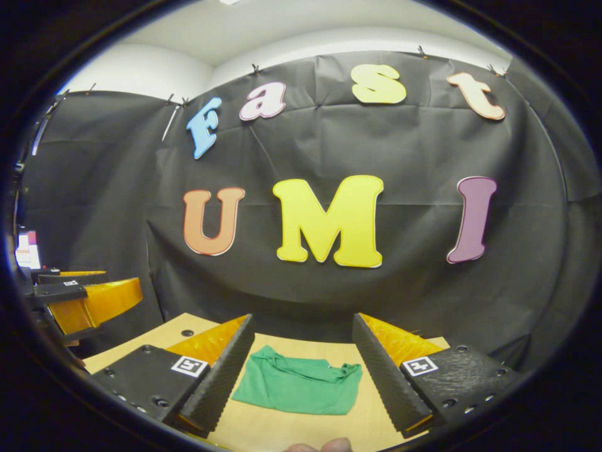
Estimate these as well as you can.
Question: depth from camera for point 264,373
Reply in plain English.
Answer: Its depth is about 434 mm.

Question: depth from camera for point 339,351
Reply in plain English.
Answer: Its depth is about 565 mm.

Question: depth from camera for point 464,226
Reply in plain English.
Answer: Its depth is about 451 mm.

Question: depth from camera for point 421,272
Reply in plain English.
Answer: Its depth is about 527 mm.

Question: depth from camera for point 238,132
Reply in plain English.
Answer: Its depth is about 709 mm.

